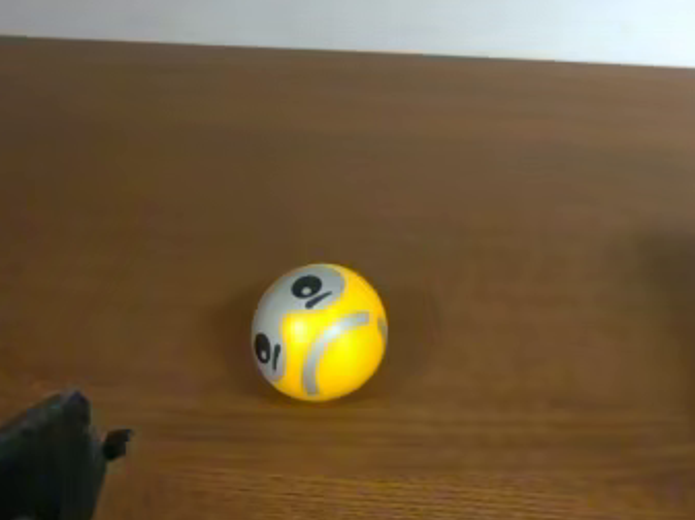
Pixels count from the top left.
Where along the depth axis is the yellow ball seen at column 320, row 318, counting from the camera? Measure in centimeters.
Roughly 26.8 cm.

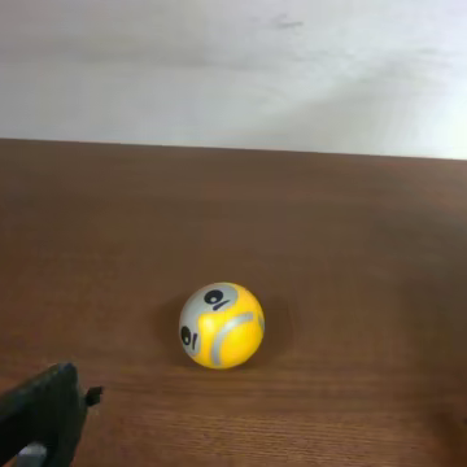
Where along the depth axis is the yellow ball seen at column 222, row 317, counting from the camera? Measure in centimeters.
Roughly 27.4 cm.

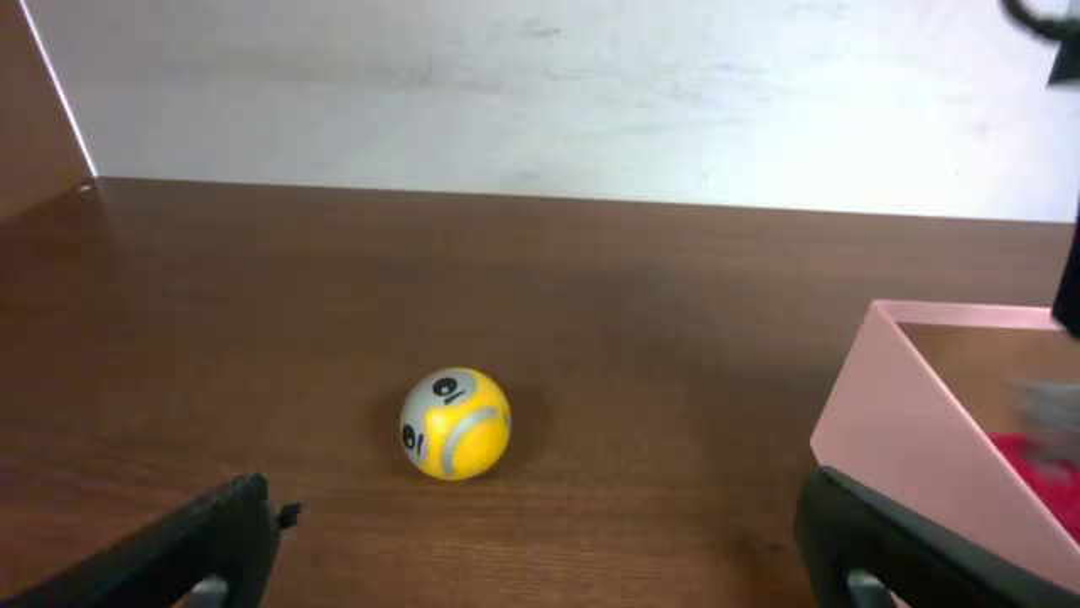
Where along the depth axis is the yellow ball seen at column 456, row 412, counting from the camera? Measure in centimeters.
Roughly 27.4 cm.

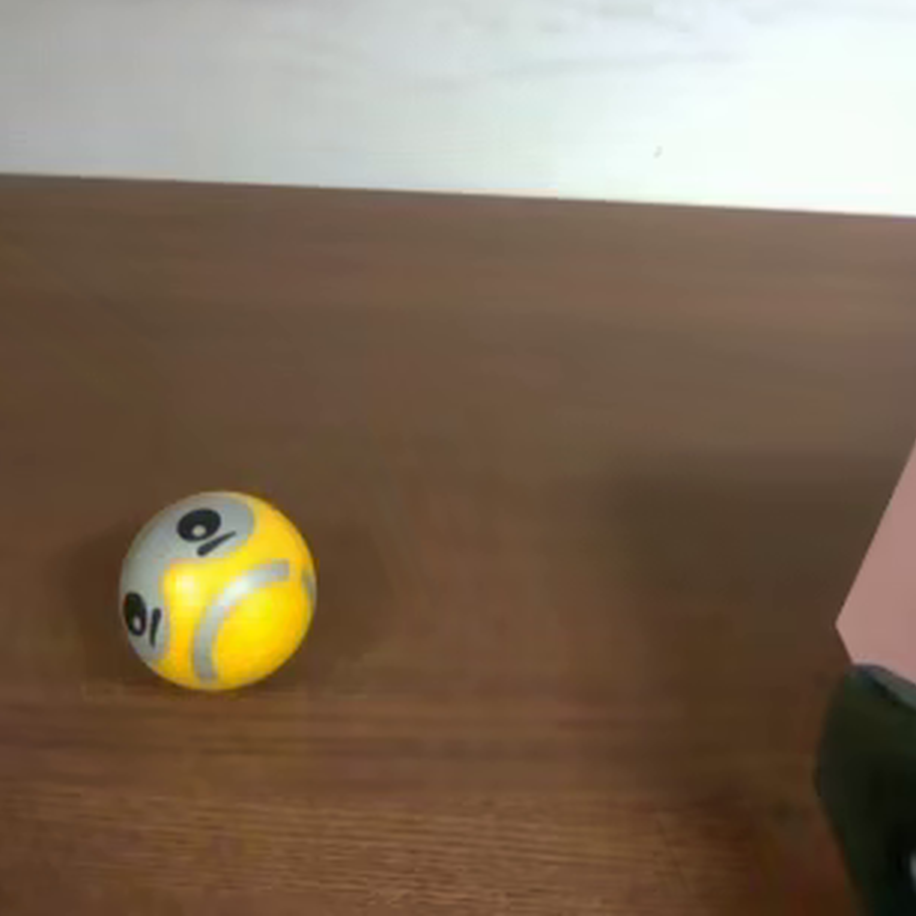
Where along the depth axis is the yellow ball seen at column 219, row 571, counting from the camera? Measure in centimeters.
Roughly 27.4 cm.

